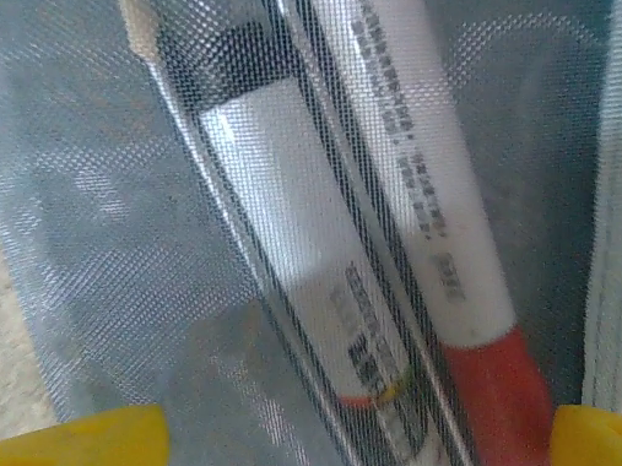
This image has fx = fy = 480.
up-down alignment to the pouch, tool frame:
up 3.5 centimetres
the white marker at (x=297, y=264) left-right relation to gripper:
left
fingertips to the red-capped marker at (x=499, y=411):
2.9 centimetres
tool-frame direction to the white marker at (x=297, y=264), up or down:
up
